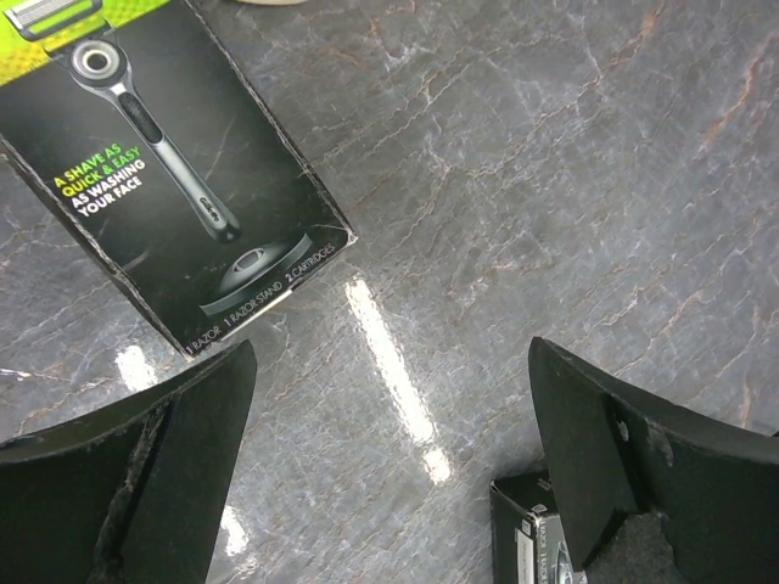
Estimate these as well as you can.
**is the white label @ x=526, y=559 right of my fingertips?
(A) No
(B) Yes**
(B)

**The camera is staying still. Which way should the box @ x=136, y=130 move so it's centred from side to side in the photo?
(A) right
(B) left**
(A)

**with the white label as reference, is the box @ x=136, y=130 up or down in the image
(A) up
(B) down**
(A)

